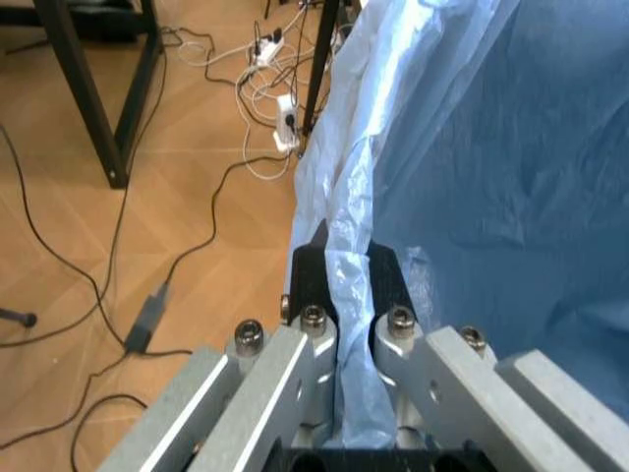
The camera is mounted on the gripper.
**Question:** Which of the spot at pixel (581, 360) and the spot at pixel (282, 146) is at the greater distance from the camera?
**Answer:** the spot at pixel (282, 146)

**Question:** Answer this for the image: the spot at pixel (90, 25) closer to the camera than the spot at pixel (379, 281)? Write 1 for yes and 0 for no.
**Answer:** 0

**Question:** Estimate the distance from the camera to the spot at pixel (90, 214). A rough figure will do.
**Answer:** roughly 43 inches

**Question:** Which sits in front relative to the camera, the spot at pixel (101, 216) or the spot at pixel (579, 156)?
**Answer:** the spot at pixel (579, 156)

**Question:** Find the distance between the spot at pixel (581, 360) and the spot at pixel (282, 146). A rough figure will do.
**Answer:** roughly 49 inches

